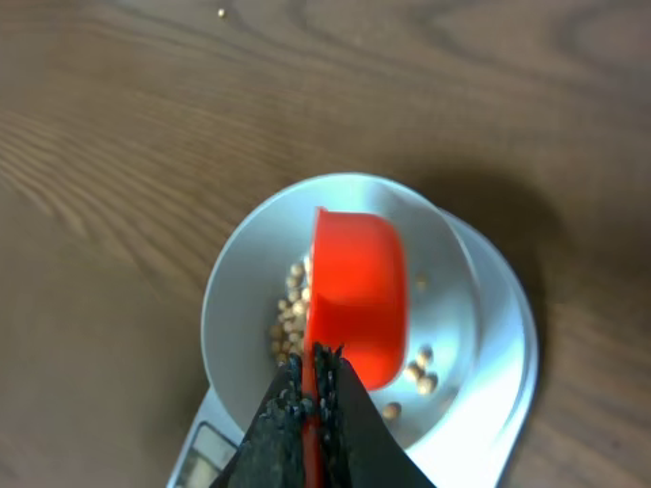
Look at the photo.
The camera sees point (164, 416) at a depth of 28.8 cm.
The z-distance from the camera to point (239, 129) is 34.2 cm.
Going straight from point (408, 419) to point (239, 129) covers 24.9 cm.
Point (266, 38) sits 36.2 cm from the camera.
